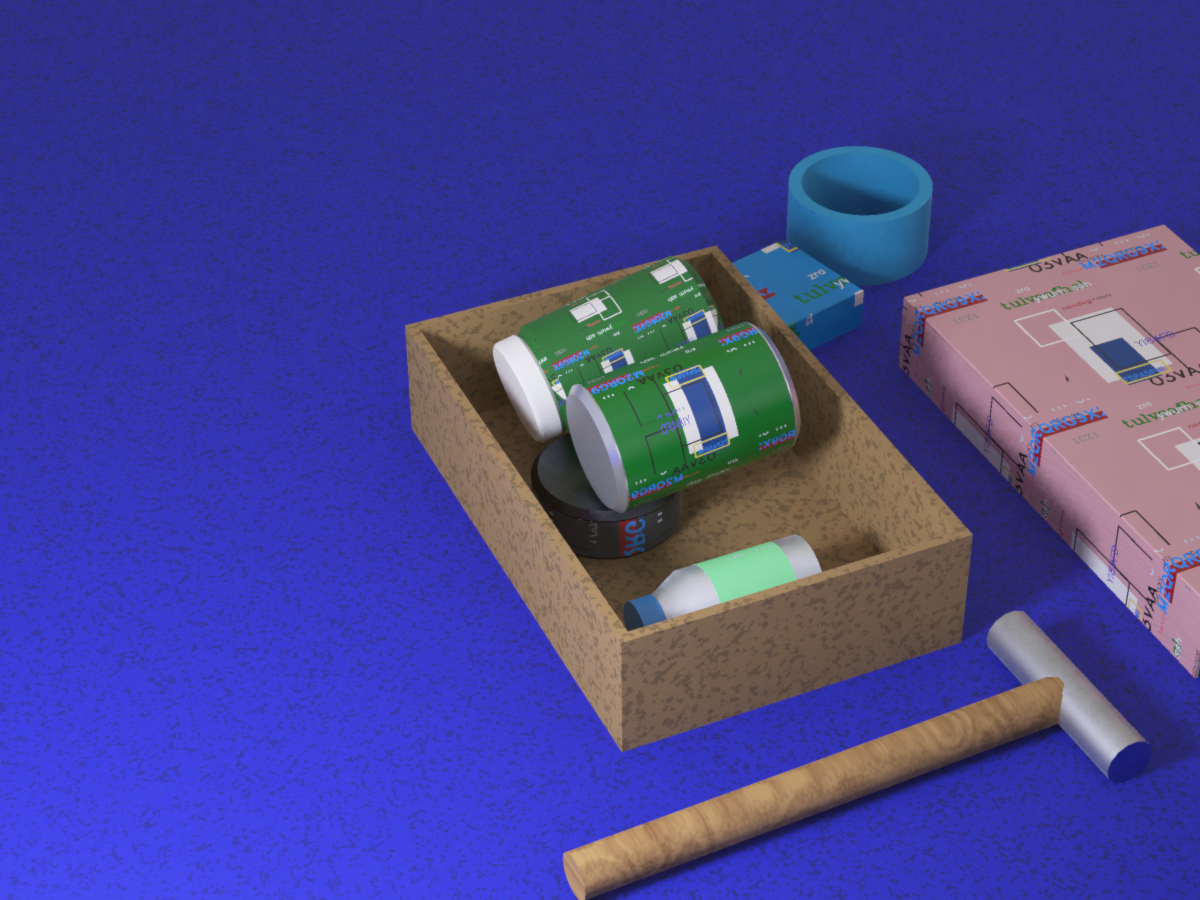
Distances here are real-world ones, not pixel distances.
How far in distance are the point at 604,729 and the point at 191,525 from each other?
28.8 cm

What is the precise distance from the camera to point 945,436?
1525 millimetres

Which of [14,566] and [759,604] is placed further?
[14,566]

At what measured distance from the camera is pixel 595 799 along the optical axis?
129.1 centimetres

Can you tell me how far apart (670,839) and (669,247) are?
0.55 metres

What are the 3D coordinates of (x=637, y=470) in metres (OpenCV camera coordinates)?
(0.020, 0.011, 1.366)

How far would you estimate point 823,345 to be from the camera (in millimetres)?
1599

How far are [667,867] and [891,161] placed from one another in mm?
609

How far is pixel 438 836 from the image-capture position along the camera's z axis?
4.172 feet

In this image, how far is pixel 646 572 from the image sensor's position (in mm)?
1424

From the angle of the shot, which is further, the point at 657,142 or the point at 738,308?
the point at 657,142

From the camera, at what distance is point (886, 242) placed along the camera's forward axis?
1632 millimetres

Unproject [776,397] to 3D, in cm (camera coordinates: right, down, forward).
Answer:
(9.5, -2.8, 138.3)

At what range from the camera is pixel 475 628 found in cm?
139.3

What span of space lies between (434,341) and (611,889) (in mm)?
393

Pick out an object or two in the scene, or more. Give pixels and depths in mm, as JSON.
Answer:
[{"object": "jar", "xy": [601, 339], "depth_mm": 1450}, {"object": "can", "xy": [683, 416], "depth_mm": 1369}]

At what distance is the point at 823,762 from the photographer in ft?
4.18

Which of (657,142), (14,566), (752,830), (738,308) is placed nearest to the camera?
(752,830)
